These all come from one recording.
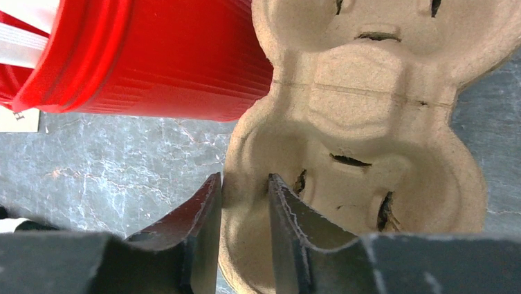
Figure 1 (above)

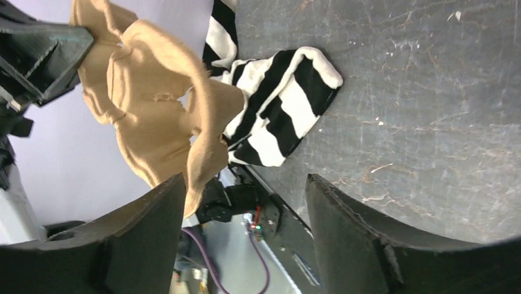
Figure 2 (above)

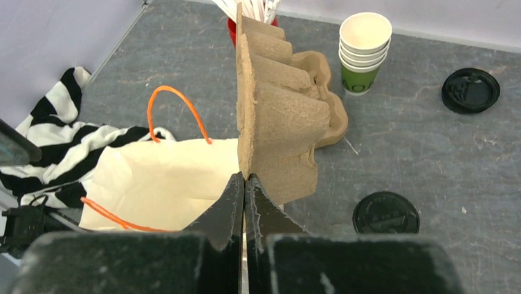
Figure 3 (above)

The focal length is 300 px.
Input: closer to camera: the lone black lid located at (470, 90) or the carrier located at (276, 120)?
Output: The closer one is the carrier.
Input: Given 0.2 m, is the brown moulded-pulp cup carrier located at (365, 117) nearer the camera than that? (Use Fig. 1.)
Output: Yes.
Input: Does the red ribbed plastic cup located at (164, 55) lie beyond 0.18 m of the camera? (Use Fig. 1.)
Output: No.
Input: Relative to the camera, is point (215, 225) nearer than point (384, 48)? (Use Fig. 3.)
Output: Yes.
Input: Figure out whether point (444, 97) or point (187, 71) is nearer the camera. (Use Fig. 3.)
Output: Looks like point (444, 97).
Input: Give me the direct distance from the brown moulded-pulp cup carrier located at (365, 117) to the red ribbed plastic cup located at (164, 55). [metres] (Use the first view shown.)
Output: Straight line: 0.087 m.
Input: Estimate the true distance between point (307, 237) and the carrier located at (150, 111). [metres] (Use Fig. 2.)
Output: Looks like 0.373 m.
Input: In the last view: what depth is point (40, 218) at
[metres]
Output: About 0.551 m.
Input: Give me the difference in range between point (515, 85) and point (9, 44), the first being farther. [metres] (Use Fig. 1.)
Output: Approximately 0.077 m.
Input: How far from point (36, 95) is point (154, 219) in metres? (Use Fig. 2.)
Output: Just about 0.255 m.
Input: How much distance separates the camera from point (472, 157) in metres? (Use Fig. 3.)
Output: About 0.569 m from the camera.
